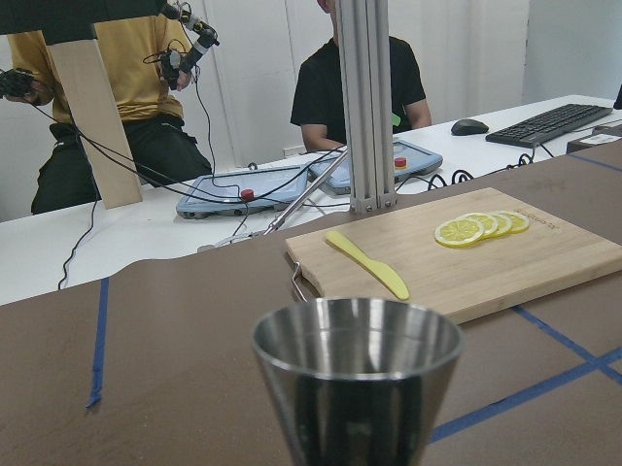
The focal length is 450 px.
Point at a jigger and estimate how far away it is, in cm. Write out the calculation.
Location: (370, 397)
Edges: (265, 382), (448, 382)
Apparent size = 448 - 265 = 183 px
True size ≈ 7.0 cm
Distance from the camera = focal length · true size / apparent size = 450 · 7.0 / 183 = 17.2 cm
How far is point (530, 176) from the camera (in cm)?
74.9
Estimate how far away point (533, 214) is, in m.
0.59
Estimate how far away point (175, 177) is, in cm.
136.0
